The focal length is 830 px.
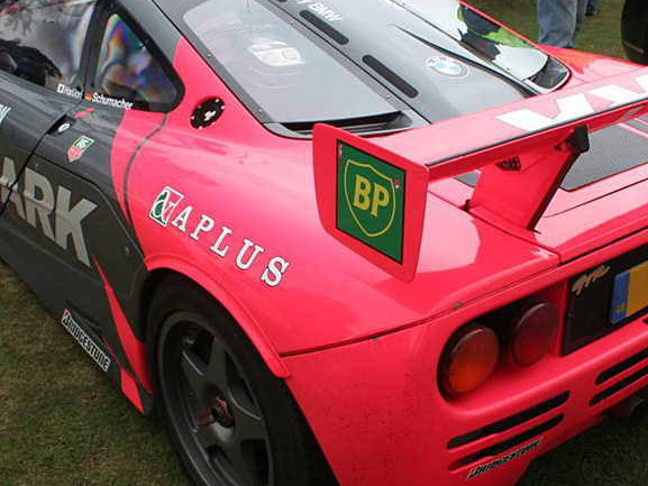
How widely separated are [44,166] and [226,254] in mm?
982

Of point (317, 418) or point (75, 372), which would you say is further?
point (75, 372)

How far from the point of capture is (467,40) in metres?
2.50

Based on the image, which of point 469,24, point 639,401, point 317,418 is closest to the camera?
point 317,418

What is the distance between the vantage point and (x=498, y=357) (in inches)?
63.8

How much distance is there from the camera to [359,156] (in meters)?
1.39

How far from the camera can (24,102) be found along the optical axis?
2.69 meters

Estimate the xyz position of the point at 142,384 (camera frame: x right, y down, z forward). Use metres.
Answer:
(-0.51, 0.40, 2.36)

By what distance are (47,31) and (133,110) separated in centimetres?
71

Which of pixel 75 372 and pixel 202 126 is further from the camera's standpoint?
pixel 75 372

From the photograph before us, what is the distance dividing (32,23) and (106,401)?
1.33 metres

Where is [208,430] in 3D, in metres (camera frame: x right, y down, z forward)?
(-0.29, 0.48, 2.13)

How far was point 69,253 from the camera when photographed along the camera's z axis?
252 cm

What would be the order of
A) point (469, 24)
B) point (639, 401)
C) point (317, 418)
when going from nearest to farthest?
point (317, 418) < point (639, 401) < point (469, 24)

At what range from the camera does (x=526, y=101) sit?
164cm

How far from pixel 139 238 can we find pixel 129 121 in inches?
15.2

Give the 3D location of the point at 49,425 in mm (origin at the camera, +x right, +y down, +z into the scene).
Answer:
(-813, 544, 2508)

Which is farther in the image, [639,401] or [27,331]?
[27,331]

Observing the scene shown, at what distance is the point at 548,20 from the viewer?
482cm

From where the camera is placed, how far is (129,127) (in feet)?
7.42

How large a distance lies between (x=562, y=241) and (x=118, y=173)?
1158 mm

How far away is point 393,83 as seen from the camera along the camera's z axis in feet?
7.20

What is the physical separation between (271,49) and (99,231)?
0.68m
